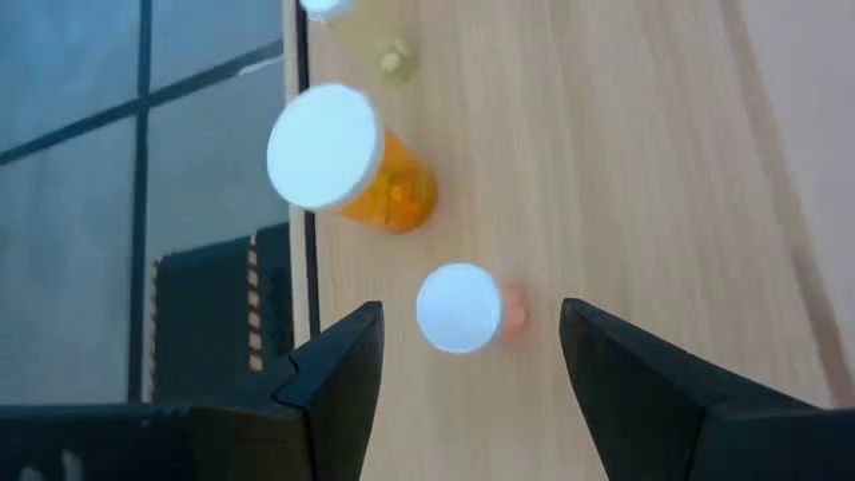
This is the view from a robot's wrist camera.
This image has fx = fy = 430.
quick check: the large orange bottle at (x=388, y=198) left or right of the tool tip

Left.

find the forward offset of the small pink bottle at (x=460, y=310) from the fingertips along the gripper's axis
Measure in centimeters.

1.7 cm.

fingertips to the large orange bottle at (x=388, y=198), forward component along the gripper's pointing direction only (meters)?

0.067 m.

